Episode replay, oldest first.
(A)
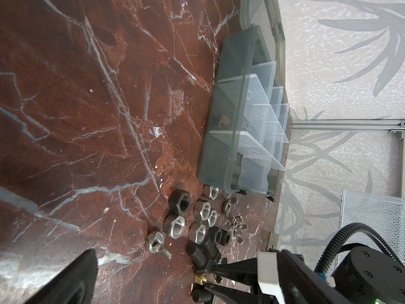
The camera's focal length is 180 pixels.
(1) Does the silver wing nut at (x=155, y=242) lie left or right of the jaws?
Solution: left
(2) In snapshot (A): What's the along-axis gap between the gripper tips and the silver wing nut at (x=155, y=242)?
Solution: around 3 in
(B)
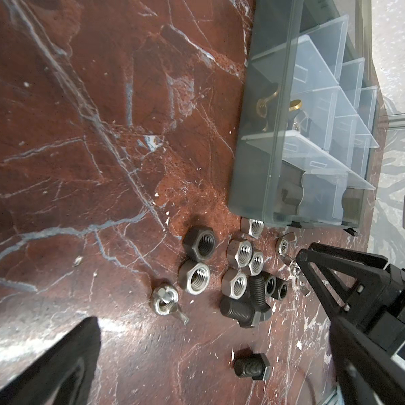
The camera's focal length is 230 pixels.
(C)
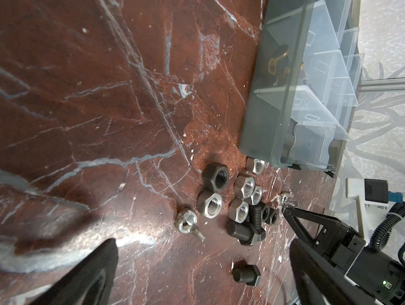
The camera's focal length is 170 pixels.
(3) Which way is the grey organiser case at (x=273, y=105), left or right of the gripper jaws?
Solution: right
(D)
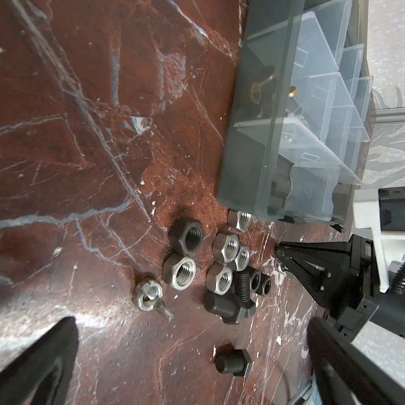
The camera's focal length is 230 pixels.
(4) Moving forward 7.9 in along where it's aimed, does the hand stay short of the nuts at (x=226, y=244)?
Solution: no
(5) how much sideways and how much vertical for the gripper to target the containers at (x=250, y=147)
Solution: right: 2 in, up: 2 in
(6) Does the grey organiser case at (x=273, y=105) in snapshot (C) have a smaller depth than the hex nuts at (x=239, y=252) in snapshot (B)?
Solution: yes
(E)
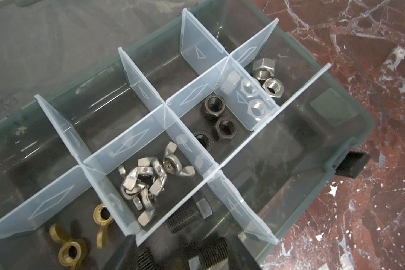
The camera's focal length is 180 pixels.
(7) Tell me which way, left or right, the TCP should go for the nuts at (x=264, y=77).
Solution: right
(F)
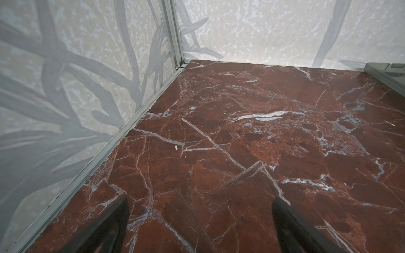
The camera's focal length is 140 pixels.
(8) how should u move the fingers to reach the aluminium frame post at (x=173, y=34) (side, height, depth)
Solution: left: 3 in, up: 5 in, forward: 17 in
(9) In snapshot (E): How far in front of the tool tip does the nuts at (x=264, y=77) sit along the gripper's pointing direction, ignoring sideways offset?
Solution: around 6 in
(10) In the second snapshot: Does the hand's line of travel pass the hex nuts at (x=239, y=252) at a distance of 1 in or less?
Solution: no
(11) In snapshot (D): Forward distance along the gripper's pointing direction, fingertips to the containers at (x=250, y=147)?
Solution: around 4 in
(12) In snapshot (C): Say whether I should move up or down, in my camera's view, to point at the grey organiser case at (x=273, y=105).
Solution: up
